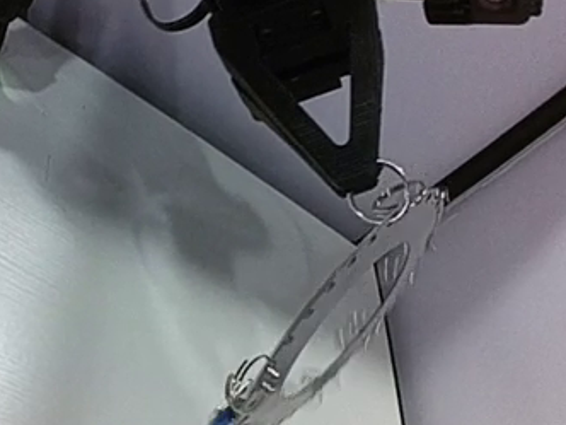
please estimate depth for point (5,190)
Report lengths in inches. 20.2 in from the camera.
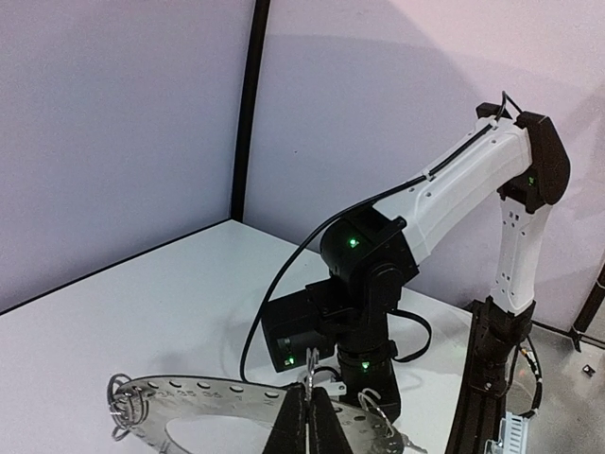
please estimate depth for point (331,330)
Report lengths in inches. 10.9 in from the camera.
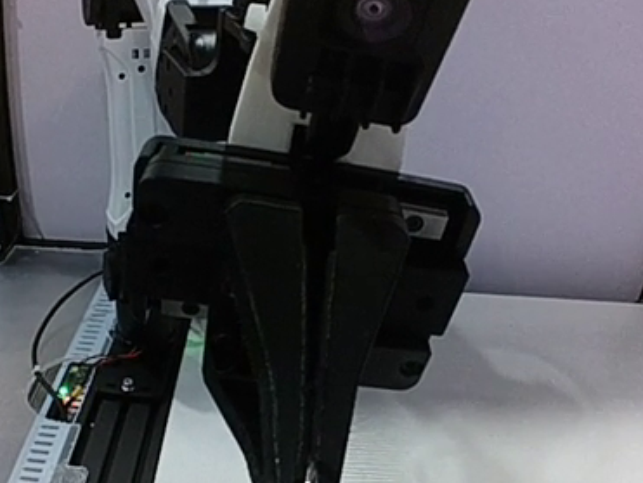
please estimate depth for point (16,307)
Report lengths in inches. 26.4 in from the camera.
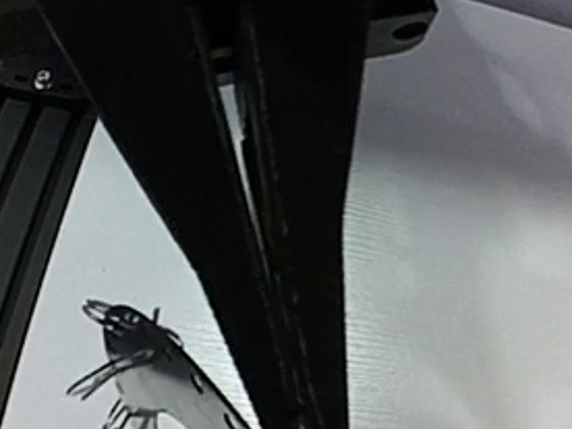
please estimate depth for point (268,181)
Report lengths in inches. 3.6 in from the camera.
